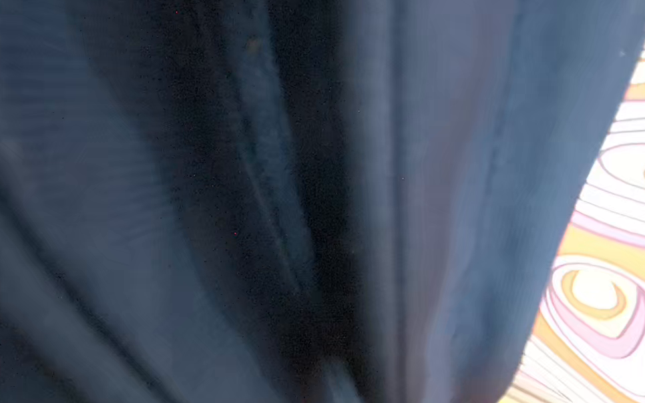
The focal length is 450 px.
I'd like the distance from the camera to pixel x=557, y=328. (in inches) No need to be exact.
30

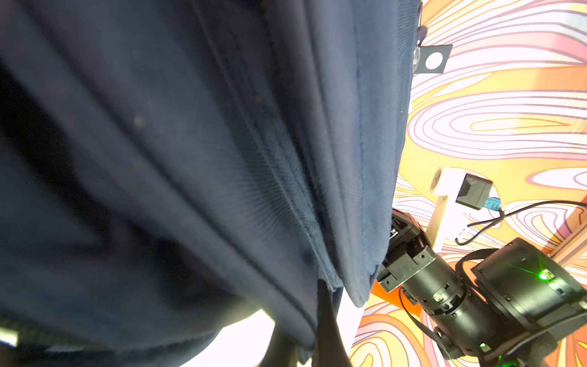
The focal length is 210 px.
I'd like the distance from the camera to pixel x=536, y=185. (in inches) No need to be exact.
20

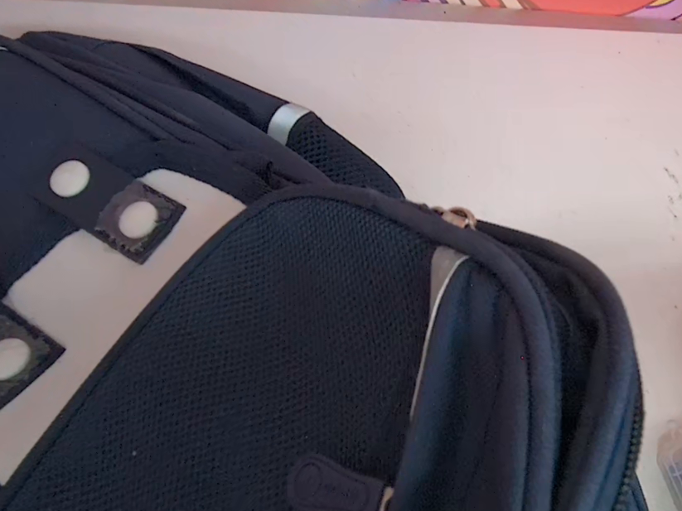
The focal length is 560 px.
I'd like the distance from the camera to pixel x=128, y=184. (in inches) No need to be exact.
14

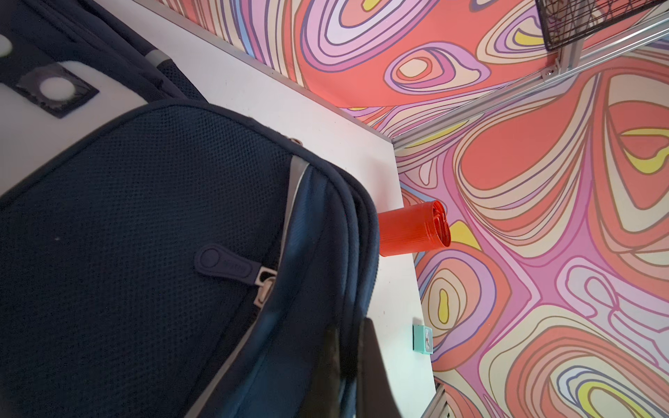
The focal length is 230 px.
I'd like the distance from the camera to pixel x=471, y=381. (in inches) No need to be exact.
25

